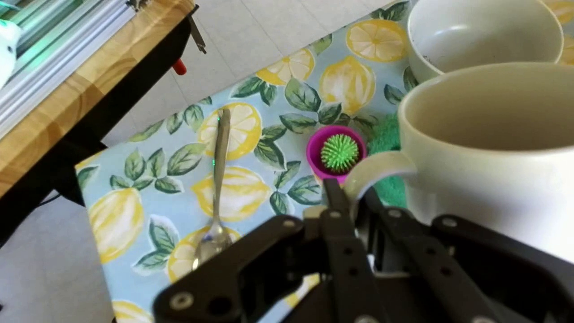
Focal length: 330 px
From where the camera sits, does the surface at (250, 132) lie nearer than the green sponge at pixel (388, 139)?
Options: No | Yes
No
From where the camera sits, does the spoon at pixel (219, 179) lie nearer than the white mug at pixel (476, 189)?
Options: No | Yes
No
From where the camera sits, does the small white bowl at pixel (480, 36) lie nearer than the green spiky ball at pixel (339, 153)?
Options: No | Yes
No
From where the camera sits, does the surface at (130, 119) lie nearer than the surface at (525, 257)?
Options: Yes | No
No
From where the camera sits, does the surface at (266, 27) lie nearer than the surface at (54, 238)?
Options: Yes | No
No
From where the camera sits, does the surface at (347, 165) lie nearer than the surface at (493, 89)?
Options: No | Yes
No
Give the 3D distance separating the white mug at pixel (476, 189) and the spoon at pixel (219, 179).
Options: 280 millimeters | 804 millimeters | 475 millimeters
280 millimeters
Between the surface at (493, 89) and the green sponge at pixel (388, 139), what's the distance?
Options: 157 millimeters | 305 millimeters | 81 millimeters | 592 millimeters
157 millimeters
